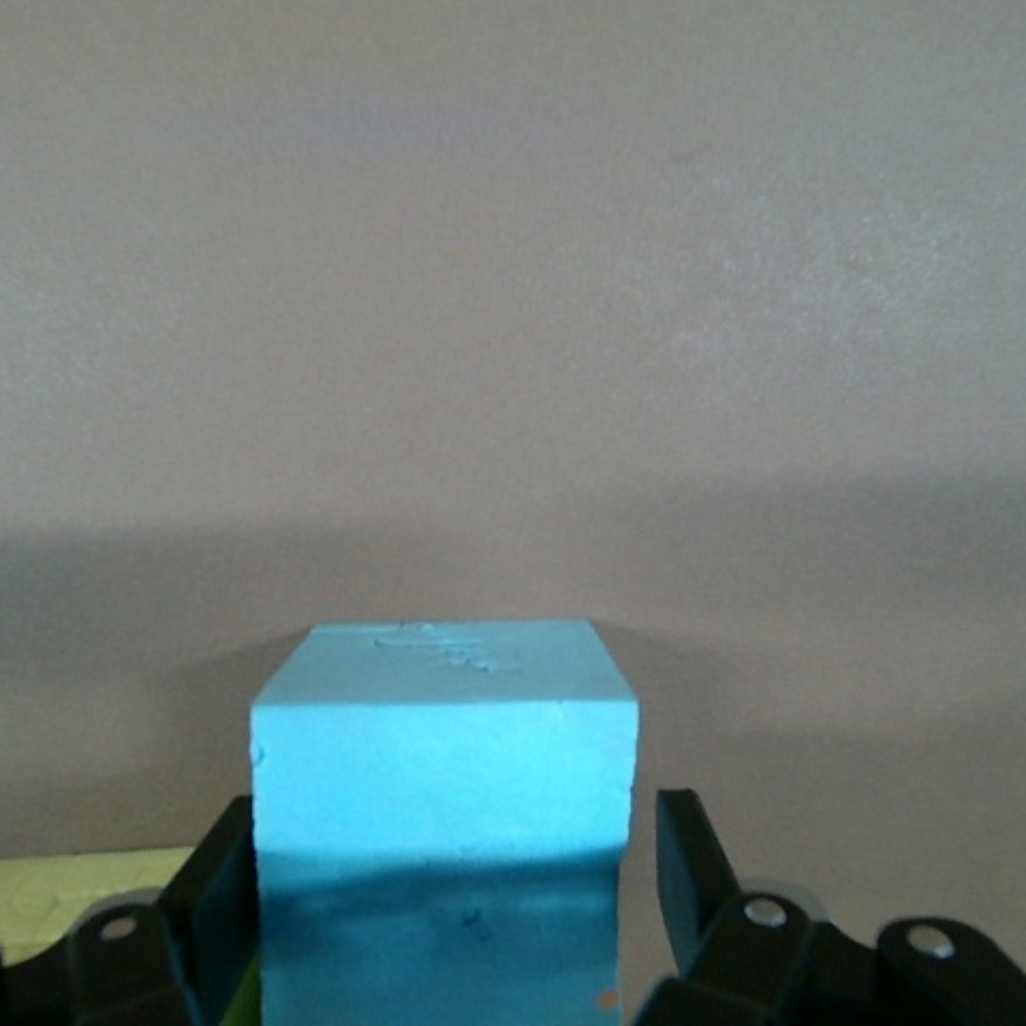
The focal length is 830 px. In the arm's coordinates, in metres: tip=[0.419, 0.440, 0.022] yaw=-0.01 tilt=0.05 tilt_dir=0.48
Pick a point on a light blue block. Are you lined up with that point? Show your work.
Light blue block: pixel (443, 768)
Going straight down, the gripper lands at: (467, 817)
Gap right in the picture: about -0.003 m
Gap up in the picture: about 0.024 m
Picture right, in the arm's axes = (cos(yaw), sin(yaw)) = (cos(-0.01), sin(-0.01)) = (1.000, -0.010)
Picture up, in the arm's axes = (-sin(yaw), cos(yaw)) = (0.010, 1.000)
Move = gap right * picture right + gap up * picture up = -0.003 * (1.000, -0.010) + 0.024 * (0.010, 1.000) = (-0.003, 0.024) m
New position = tip + move = (0.419, 0.440) + (-0.003, 0.024) = (0.416, 0.464) m
Length of the move = sqrt((-0.003)^2 + 0.024^2) = 0.024 m
Lined up (within 0.02 m)? 0.024 >= 0.02, so no
